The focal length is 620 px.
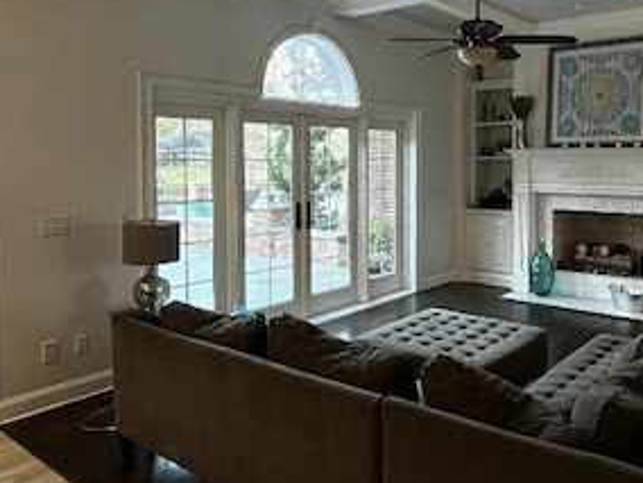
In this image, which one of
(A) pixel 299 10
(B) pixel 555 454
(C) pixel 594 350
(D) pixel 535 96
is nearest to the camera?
(B) pixel 555 454

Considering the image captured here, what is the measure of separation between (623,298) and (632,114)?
179 cm

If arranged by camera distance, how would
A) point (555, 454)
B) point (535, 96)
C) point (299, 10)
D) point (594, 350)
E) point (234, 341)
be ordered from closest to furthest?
point (555, 454)
point (234, 341)
point (594, 350)
point (299, 10)
point (535, 96)

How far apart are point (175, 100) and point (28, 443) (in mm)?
2324

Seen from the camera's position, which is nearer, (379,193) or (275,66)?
(275,66)

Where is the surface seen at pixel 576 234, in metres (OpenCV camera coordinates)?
(2.87, -0.09, 6.64)

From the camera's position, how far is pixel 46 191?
12.7ft

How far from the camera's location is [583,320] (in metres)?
5.63

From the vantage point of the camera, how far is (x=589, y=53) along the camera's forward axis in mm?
5904

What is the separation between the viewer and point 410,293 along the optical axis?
672cm

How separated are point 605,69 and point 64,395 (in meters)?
5.42

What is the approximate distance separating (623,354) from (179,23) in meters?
3.53

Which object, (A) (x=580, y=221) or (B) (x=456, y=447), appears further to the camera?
(A) (x=580, y=221)

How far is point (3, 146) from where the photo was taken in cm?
366

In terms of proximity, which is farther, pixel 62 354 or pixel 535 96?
pixel 535 96

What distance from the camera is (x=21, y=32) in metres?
3.66

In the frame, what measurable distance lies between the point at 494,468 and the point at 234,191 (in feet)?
11.6

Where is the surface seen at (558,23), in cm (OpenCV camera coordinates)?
(250, -229, 607)

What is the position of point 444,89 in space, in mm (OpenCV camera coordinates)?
(1444, -1758, 6859)

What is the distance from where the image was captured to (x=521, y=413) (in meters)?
1.87

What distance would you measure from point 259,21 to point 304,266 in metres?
2.14

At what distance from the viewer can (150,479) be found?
3.11m

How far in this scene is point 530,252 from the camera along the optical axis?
6.45 m
